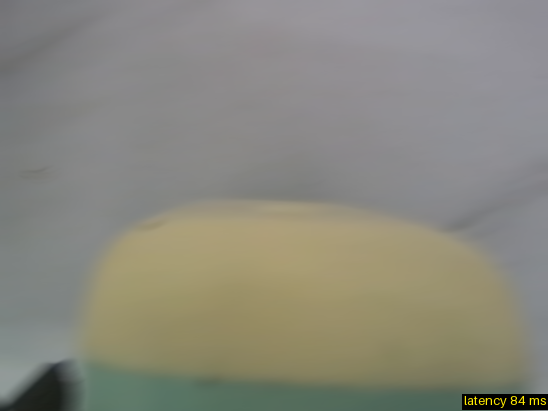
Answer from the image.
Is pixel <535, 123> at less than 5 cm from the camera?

no

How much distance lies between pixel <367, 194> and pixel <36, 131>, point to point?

10.4 cm

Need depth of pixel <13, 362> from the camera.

11.6 cm

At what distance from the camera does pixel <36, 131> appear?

11.1 cm

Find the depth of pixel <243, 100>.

11.6 cm

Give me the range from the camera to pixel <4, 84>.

10.9 cm

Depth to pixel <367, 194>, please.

12.0 cm

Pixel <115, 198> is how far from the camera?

11.5 cm

